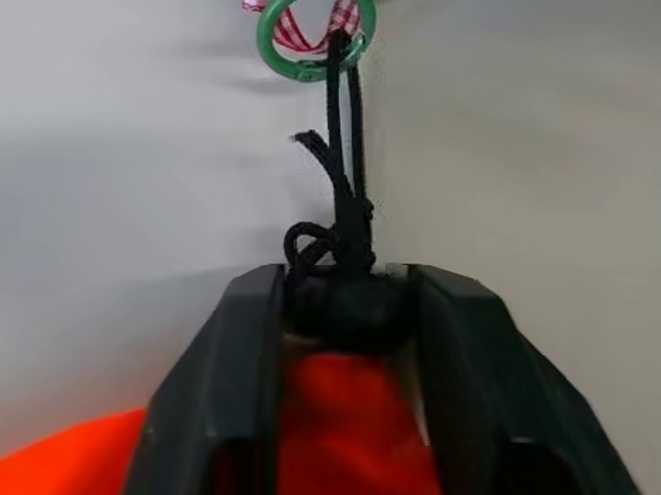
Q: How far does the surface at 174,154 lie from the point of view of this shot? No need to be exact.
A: roughly 0.11 metres
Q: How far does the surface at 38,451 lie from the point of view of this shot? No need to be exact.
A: roughly 0.08 metres
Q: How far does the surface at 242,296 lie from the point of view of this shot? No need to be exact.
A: roughly 0.08 metres
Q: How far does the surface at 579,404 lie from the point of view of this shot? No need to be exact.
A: roughly 0.07 metres
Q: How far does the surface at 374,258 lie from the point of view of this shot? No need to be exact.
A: roughly 0.10 metres
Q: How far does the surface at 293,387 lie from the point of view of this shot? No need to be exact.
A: roughly 0.09 metres
